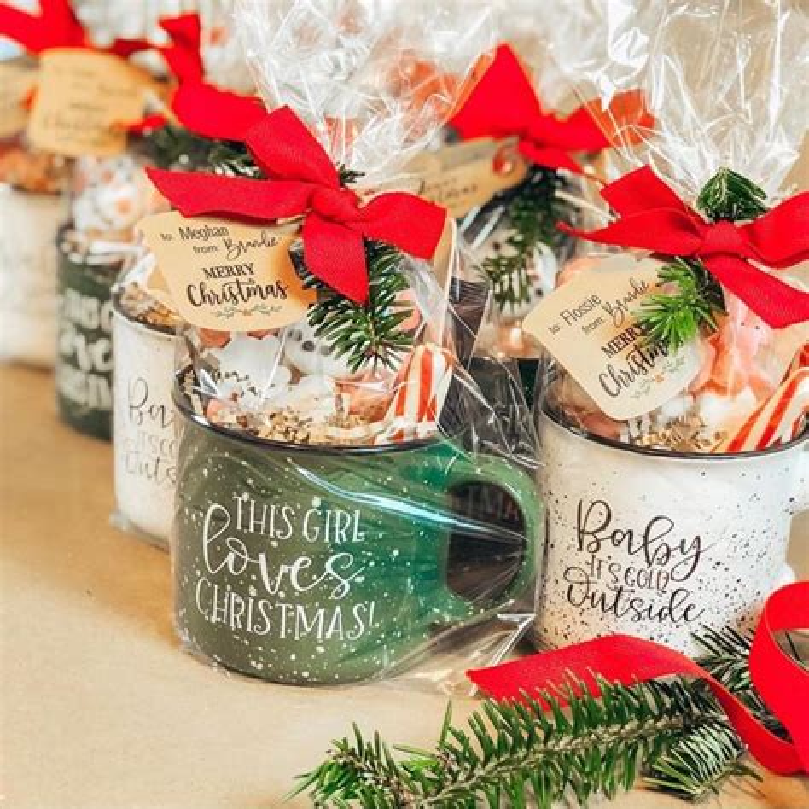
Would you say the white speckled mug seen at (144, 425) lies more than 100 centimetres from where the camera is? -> Nope.
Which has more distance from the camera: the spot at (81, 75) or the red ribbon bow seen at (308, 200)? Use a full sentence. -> Between the red ribbon bow seen at (308, 200) and the spot at (81, 75), the greater distance from the camera belongs to the spot at (81, 75).
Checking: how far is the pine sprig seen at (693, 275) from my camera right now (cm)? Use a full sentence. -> The picture puts the pine sprig seen at (693, 275) at a depth of 74.8 centimetres.
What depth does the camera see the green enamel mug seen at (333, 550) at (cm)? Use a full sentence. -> The green enamel mug seen at (333, 550) has a depth from the camera of 75.4 centimetres.
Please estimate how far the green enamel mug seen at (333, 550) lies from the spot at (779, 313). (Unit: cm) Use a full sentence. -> The green enamel mug seen at (333, 550) and the spot at (779, 313) are 16.5 centimetres apart.
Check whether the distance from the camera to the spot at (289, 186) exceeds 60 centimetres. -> Yep.
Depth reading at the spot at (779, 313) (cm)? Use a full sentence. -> The range from the camera to the spot at (779, 313) is 73.8 centimetres.
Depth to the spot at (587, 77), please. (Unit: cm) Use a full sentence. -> The spot at (587, 77) lies at roughly 83.3 centimetres from the camera.
